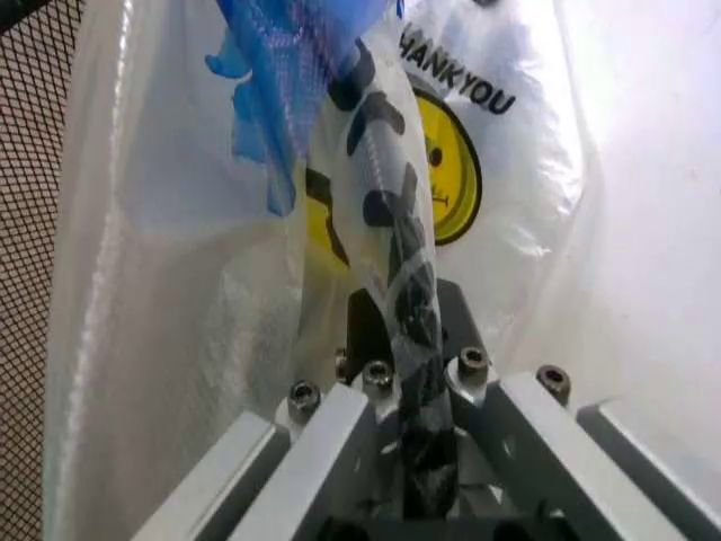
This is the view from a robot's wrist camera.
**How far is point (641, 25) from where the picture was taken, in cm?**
29.5

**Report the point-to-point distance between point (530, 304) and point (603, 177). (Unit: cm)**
10.8

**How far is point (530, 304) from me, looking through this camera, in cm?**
36.4

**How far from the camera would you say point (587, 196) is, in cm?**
33.6

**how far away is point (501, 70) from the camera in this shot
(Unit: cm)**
34.3

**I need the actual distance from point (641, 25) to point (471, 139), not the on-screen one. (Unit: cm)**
14.6

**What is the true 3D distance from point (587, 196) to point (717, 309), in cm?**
11.7

